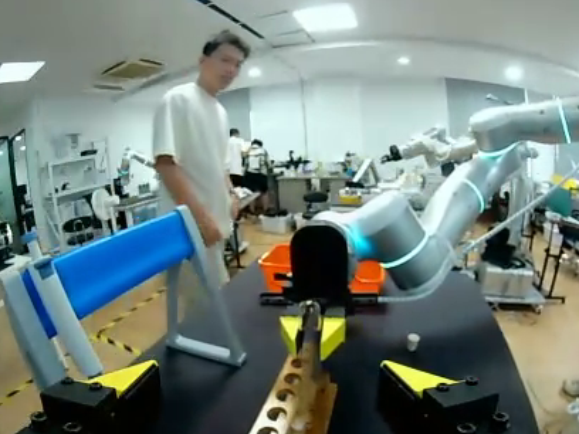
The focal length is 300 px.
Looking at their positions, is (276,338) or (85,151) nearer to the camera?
(276,338)

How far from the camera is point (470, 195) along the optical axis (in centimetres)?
49.1

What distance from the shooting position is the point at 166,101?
93.1 centimetres

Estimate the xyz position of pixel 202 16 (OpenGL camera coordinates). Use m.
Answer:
(-0.811, 2.053, -2.447)

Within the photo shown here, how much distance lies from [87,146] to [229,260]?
3.265 meters

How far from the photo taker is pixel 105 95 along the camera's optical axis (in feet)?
13.887

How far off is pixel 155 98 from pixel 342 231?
599.5 cm

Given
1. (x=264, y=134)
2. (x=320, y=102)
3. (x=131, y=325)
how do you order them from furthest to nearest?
(x=264, y=134), (x=320, y=102), (x=131, y=325)

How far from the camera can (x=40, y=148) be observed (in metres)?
3.231

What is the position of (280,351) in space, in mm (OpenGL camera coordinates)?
(-14, -241, -506)

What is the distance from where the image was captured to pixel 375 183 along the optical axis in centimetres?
276.7

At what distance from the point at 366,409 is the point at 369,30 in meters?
3.879

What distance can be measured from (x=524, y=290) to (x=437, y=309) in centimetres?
189.8

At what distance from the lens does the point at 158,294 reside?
2.402 m

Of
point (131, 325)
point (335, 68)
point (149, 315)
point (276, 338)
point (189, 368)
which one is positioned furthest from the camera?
point (335, 68)

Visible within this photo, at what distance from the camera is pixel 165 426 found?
319 millimetres

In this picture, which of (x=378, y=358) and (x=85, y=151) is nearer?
(x=378, y=358)

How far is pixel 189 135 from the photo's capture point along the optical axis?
96.0 centimetres

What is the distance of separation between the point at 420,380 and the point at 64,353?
225.1 centimetres

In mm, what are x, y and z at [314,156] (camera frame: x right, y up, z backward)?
(466, 1124, -5529)

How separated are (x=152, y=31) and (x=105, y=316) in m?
2.847

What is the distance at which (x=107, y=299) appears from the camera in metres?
0.277
